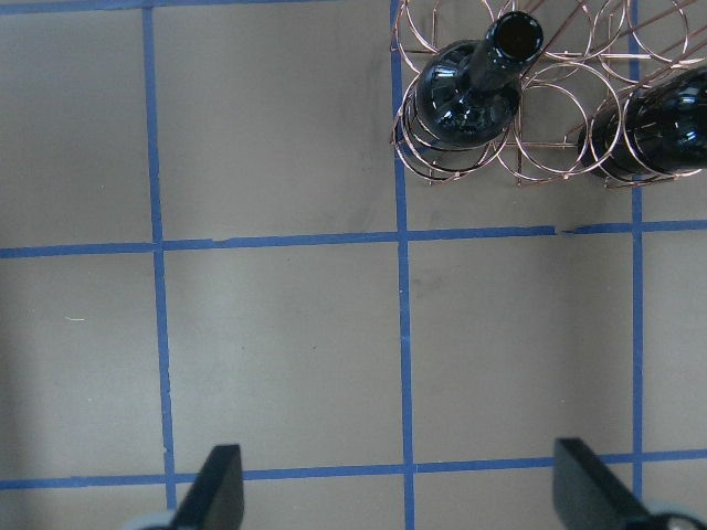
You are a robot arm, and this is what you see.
Operator: I'd like to know the vertical offset, gripper frame, from my fingers' line to the bottle @ <467, 91>. Give it in inches.
Robot: up by 6.0 inches
Operator: Is the bottle @ <467, 91> located on the left relative to the gripper in this image?
Robot: nope
